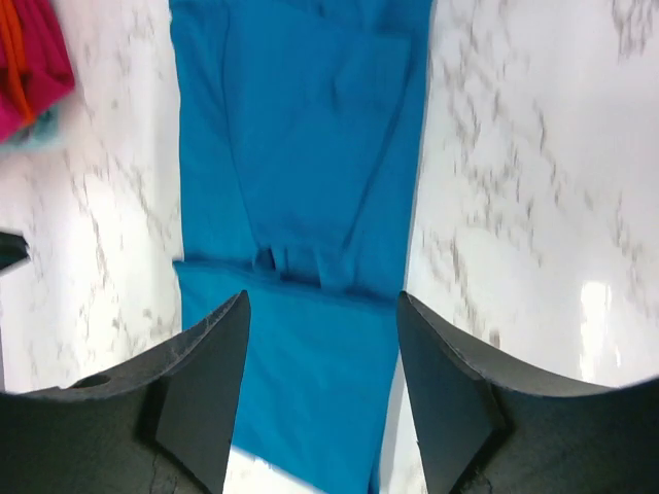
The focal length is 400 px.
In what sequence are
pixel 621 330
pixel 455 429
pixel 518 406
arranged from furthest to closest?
1. pixel 621 330
2. pixel 455 429
3. pixel 518 406

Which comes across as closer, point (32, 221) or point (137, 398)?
point (137, 398)

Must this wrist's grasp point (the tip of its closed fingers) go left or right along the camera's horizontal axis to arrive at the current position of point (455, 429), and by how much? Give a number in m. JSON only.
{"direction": "right", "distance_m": 0.029}

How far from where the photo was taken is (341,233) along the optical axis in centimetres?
30.9

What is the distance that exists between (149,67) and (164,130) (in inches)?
2.51

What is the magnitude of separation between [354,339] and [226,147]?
197 mm

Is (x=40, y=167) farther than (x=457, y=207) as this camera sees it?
Yes

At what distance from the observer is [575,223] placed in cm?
24.0

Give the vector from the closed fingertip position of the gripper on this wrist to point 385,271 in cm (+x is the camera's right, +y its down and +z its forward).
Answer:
(4.5, -0.4, 14.8)

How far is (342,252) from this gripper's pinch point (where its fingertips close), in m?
0.164

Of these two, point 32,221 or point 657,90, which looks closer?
point 657,90

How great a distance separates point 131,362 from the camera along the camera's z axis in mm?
87

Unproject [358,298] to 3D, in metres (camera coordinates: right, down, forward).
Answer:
(0.024, 0.039, 0.305)

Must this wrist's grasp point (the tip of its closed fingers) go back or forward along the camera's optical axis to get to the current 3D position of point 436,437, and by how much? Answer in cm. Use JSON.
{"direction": "back", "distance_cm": 5.0}

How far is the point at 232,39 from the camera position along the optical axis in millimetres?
326

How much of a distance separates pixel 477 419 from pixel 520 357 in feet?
0.732

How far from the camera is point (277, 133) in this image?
323 millimetres

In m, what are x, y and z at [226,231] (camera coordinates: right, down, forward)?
(-0.090, -0.015, 0.357)

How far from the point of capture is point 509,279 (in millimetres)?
262

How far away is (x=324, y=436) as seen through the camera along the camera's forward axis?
0.330 metres

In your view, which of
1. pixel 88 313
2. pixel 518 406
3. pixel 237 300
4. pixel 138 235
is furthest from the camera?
pixel 88 313

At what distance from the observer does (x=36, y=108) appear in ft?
1.390

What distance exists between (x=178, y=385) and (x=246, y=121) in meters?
0.292

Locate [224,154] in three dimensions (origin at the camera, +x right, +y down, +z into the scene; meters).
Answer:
(-0.090, -0.082, 0.352)

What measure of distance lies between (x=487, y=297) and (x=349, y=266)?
0.331 feet

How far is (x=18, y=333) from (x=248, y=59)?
22.12 inches

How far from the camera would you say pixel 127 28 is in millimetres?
401
